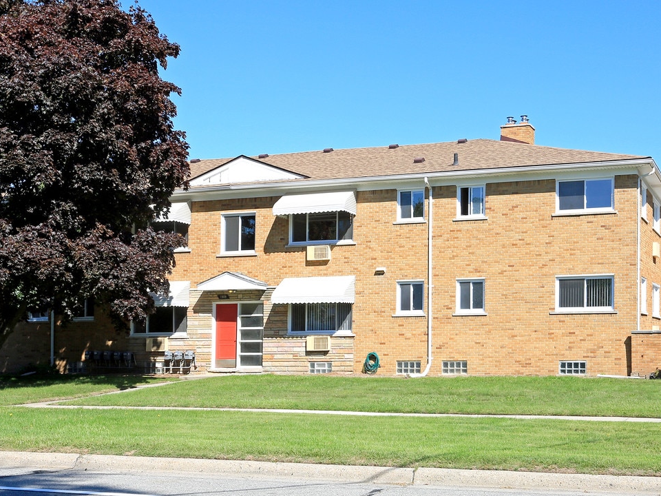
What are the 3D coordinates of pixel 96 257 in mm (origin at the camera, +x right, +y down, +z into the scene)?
(-5540, 220, 20406)

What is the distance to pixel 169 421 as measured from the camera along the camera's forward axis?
14.6 meters

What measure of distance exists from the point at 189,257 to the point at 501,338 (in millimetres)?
10193

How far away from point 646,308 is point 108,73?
16.1 metres

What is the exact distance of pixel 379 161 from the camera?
2757 centimetres

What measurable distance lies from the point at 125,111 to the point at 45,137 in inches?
82.2

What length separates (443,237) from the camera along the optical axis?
2477cm

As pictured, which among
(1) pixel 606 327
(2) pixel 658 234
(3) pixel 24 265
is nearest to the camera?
(3) pixel 24 265

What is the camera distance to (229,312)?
1069 inches

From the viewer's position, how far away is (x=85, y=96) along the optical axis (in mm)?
20189

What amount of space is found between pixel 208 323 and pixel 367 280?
5392 mm

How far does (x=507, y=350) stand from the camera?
23.8 metres

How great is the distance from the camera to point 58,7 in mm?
21642

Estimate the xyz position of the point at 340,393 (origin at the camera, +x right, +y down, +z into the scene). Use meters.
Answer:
(0.23, 3.31, 19.65)

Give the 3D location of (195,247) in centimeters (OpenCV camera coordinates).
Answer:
(-429, -1, 2748)

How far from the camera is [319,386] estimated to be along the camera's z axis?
21.1 metres

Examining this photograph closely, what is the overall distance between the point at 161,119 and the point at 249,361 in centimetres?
867

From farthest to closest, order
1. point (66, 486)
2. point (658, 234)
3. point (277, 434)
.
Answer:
point (658, 234), point (277, 434), point (66, 486)

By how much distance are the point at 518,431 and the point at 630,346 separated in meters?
11.2

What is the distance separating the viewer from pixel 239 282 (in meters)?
26.3

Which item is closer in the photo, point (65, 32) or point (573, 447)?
point (573, 447)

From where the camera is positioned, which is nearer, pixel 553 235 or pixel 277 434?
pixel 277 434

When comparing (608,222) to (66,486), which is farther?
(608,222)
